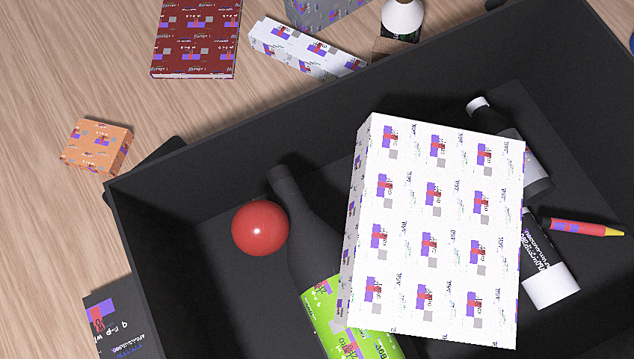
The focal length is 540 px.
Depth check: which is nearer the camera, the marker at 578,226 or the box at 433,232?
The nearer one is the box.
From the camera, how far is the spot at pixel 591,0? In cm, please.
The camera is 89.7 cm from the spot at pixel 591,0.
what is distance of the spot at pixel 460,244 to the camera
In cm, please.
54.0 cm, roughly.
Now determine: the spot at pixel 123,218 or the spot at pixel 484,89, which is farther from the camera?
The farther one is the spot at pixel 484,89.
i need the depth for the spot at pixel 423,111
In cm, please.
About 80.5 cm from the camera.
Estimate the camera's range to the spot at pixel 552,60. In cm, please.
74.3 cm from the camera.
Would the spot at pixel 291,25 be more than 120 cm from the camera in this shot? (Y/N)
N
